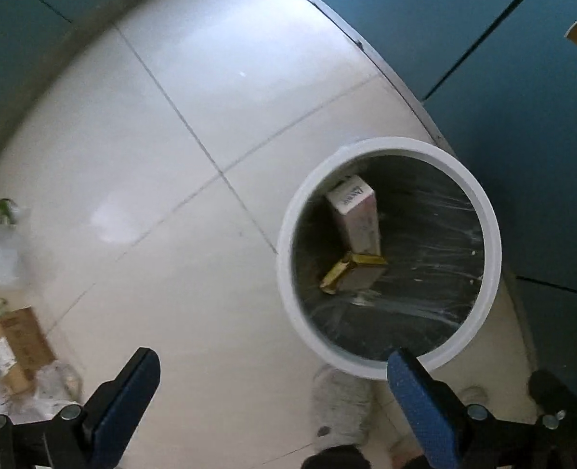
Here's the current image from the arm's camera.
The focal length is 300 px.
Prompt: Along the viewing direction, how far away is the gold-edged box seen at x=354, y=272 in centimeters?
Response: 38.1 centimetres

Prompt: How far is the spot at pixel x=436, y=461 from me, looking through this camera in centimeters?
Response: 6.2 centimetres

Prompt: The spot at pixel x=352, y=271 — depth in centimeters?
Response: 37.8 centimetres

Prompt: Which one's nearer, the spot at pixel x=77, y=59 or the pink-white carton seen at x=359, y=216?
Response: the pink-white carton seen at x=359, y=216

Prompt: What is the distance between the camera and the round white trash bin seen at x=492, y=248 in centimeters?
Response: 26.3 centimetres

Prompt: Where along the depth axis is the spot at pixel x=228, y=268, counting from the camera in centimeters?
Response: 53.4 centimetres

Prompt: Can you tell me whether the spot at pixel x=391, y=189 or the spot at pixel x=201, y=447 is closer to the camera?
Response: the spot at pixel x=391, y=189

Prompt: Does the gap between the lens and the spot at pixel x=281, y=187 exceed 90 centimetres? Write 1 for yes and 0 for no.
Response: 0

